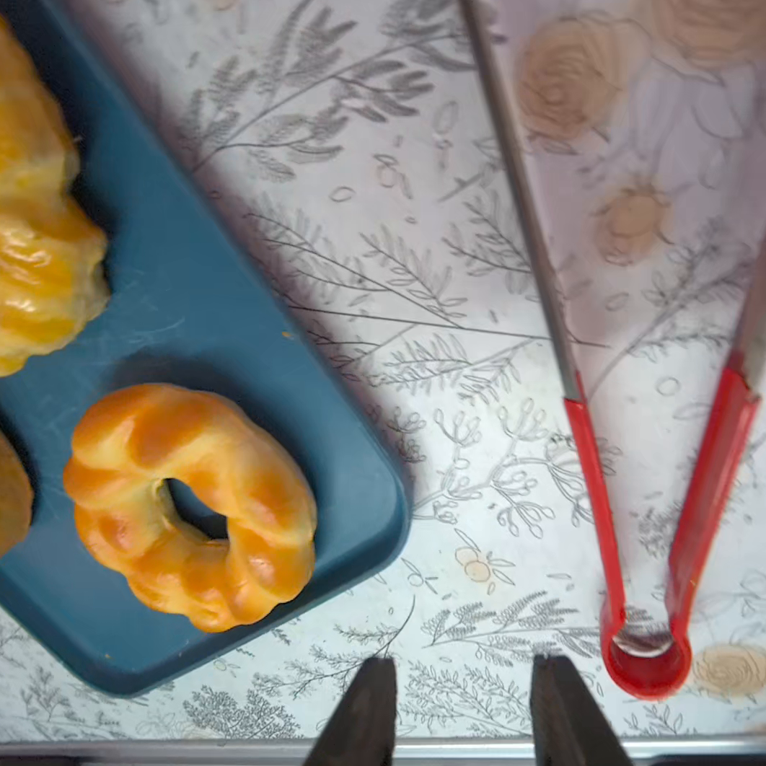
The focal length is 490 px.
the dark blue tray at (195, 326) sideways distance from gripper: 0.104 m to the left
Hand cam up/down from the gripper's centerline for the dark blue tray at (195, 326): Up
